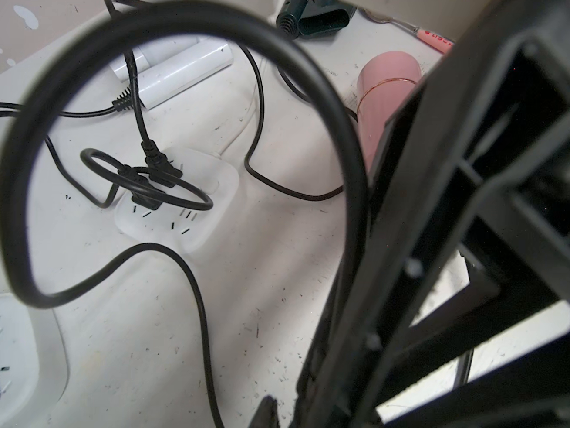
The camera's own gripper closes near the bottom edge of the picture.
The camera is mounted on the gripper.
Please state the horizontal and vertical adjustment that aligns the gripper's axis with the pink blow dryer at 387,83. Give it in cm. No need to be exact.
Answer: 7 cm right; 9 cm up.
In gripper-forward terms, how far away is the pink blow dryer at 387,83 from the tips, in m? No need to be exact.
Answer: 0.24 m.
